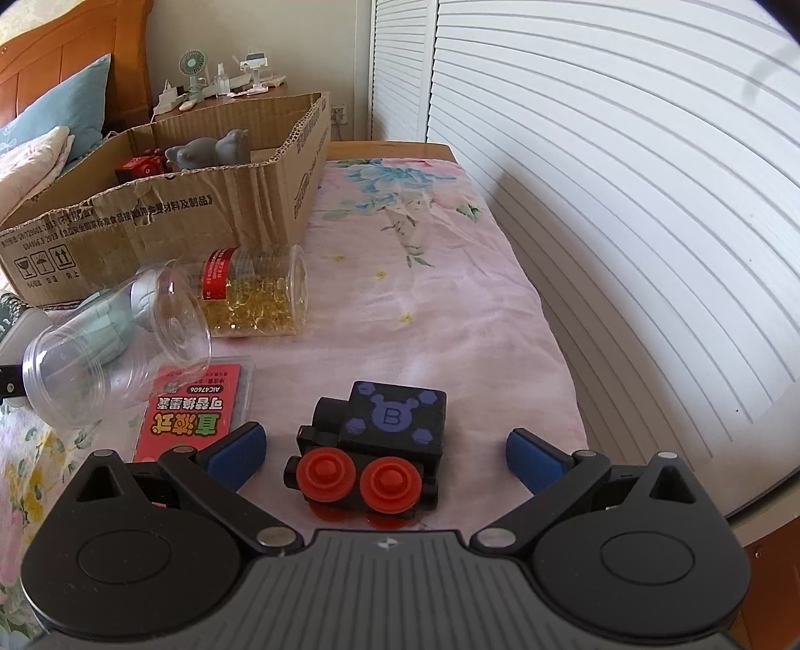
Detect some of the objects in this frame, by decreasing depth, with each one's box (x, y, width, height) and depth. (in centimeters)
green desk fan: [178, 50, 28, 52], 86.3 cm
gray animal figurine: [166, 128, 85, 42], 26.8 cm
clear plastic jar: [186, 245, 121, 92], 16.8 cm
cardboard box: [0, 93, 330, 213], 16.5 cm
red card packet: [134, 364, 107, 98], 14.5 cm
black toy train: [284, 382, 162, 138], 12.2 cm

